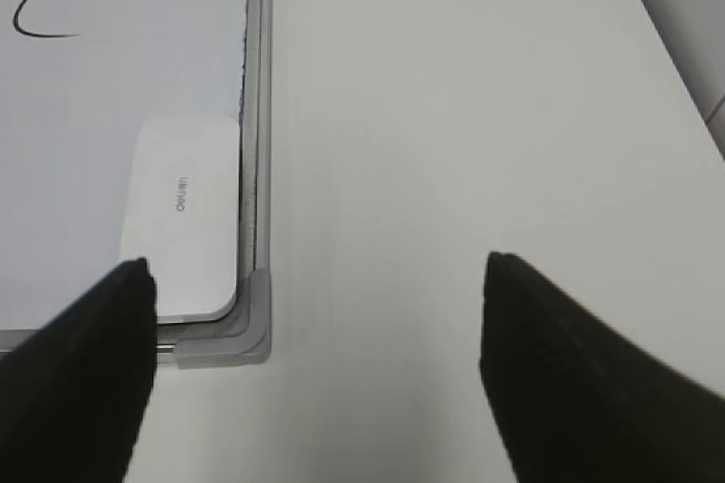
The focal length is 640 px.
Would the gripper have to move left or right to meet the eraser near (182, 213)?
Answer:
I'm going with left.
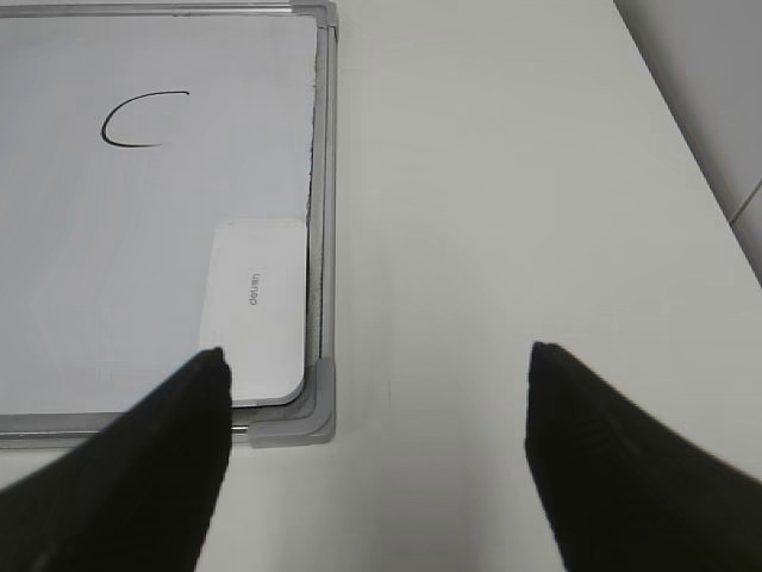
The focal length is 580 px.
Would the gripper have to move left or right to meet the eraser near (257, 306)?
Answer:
I'm going with left.
